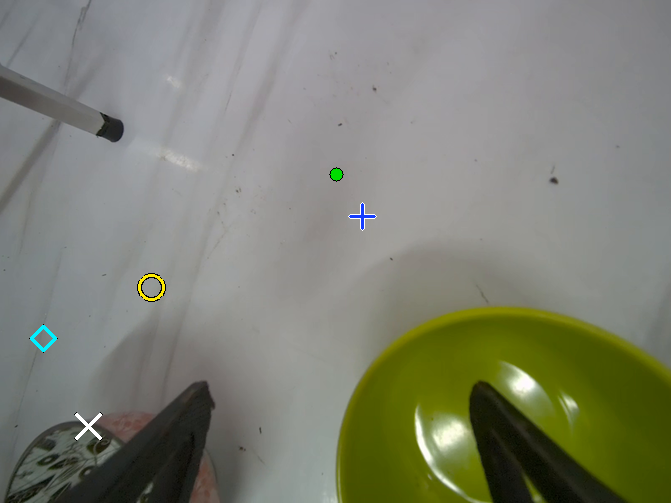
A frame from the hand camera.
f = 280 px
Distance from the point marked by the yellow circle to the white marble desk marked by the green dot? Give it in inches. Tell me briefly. 5.7 in
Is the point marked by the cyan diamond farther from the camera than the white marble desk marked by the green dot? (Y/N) Y
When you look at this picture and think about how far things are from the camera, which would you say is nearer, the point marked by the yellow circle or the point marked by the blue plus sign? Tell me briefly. The point marked by the blue plus sign is in front.
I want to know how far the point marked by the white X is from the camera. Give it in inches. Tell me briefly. The depth is 5.1 in.
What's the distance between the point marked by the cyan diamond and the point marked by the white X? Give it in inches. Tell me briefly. It comes to 6.0 in.
